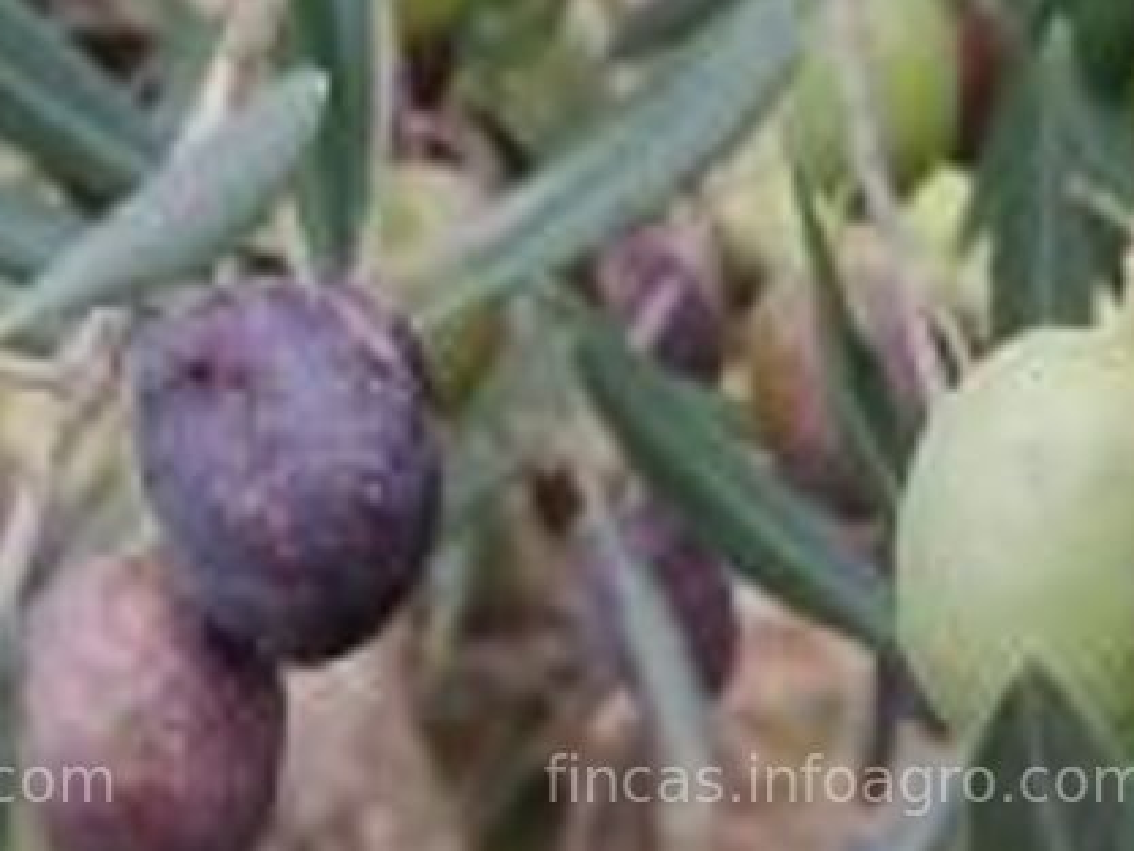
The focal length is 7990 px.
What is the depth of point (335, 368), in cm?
44.7
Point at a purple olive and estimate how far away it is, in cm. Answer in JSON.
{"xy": [289, 460], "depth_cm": 44.5}
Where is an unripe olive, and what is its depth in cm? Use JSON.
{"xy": [1053, 526], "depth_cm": 42.4}
